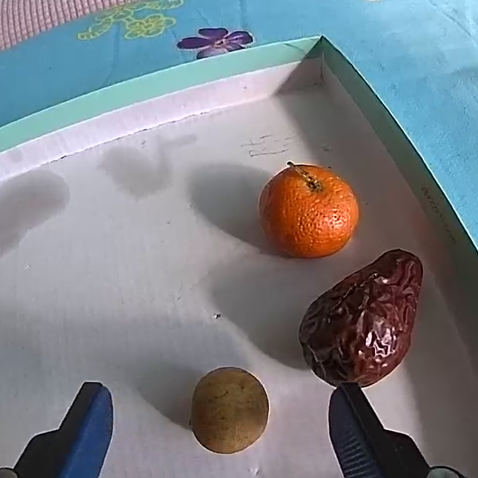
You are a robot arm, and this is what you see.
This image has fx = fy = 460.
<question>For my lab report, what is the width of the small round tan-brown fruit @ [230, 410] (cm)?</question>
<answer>2.4 cm</answer>
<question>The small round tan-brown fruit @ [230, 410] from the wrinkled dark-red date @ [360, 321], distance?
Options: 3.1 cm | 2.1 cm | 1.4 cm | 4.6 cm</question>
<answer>4.6 cm</answer>
